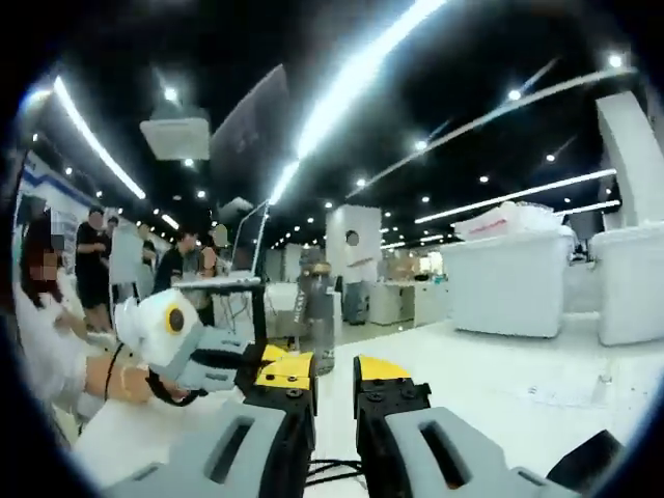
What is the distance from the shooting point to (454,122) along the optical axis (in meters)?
2.391

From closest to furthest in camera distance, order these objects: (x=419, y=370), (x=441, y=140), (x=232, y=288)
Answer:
1. (x=419, y=370)
2. (x=232, y=288)
3. (x=441, y=140)

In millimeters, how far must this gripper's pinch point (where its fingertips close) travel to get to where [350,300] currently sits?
4119

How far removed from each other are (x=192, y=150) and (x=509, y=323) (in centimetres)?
326.4

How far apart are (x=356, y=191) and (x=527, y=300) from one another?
4511 mm

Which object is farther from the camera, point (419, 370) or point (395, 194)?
point (395, 194)

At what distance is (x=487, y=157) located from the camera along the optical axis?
300.7cm

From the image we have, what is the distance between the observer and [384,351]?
510 mm

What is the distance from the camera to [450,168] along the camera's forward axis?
11.824 feet

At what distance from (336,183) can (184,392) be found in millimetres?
4543

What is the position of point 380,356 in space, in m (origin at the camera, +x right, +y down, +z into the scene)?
(0.092, 0.255, 0.475)

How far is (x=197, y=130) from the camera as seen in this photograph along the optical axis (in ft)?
5.937

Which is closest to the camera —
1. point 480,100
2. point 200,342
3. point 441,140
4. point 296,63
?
point 200,342

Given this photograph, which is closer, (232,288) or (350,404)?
(350,404)

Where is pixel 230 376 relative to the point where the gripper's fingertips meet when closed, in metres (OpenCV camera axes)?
(-0.113, 0.061, 0.031)

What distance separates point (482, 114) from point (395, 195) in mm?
2965

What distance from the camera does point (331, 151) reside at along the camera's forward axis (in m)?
3.402

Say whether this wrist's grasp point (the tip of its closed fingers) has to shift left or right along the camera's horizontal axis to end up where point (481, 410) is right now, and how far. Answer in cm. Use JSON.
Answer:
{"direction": "right", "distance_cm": 17.9}

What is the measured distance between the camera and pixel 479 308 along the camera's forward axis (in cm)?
52.5

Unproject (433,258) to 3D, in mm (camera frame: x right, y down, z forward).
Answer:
(2080, 210, 4704)

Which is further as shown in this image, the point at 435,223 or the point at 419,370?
the point at 435,223

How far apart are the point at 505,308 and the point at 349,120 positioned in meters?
2.965

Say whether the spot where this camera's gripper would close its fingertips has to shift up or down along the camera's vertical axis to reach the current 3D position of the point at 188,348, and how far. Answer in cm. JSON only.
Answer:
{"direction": "down", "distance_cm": 4.5}

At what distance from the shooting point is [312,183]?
445.9cm

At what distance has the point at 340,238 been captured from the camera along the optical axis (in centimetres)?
518.5

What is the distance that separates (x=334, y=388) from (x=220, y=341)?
227mm

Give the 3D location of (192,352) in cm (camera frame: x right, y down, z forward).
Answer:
(-15.6, 10.7, 17.2)
